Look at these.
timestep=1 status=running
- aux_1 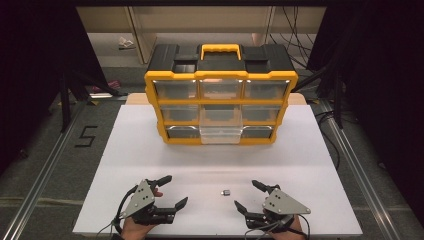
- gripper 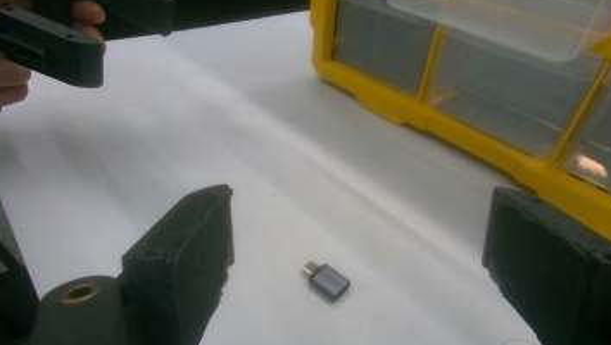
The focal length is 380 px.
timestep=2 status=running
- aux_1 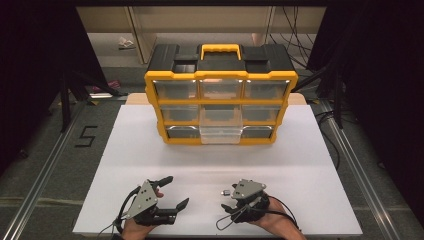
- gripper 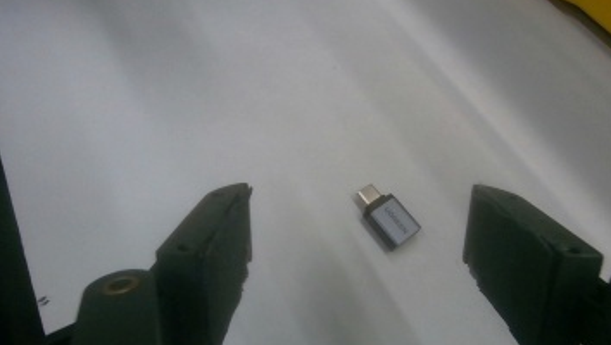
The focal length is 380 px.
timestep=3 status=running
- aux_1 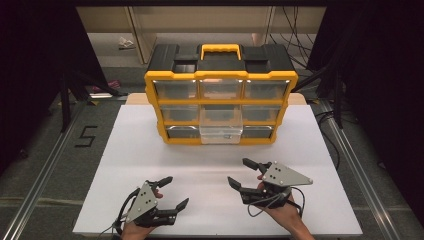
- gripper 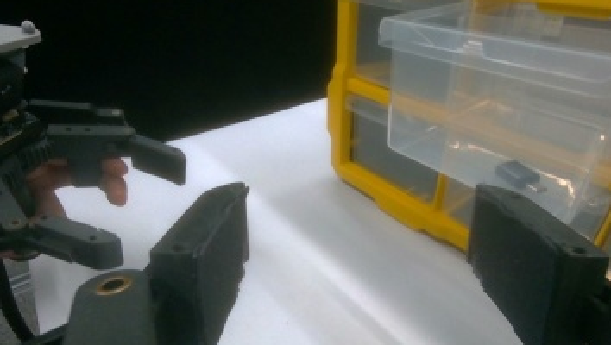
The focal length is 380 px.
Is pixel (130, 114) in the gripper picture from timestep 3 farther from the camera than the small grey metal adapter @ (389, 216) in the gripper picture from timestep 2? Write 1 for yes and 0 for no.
1
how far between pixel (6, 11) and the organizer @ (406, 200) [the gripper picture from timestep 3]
0.463m
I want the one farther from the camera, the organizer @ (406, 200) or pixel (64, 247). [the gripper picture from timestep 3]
the organizer @ (406, 200)
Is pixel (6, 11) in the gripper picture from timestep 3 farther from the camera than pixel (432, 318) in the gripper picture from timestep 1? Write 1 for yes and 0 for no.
1
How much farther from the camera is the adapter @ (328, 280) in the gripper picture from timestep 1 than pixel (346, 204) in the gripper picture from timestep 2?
0.051m
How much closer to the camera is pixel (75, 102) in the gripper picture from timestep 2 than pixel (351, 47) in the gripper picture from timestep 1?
0.222m
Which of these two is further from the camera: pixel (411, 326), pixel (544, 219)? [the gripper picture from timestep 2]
pixel (411, 326)
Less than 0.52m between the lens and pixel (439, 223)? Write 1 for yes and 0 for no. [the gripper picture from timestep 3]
1
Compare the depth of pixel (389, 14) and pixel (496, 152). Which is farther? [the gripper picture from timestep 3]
pixel (389, 14)
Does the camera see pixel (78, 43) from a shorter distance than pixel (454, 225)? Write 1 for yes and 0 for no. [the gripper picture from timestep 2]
0
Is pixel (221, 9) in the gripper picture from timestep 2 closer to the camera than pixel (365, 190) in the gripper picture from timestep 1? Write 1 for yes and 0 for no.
1
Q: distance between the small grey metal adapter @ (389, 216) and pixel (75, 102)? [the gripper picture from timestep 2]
0.140m
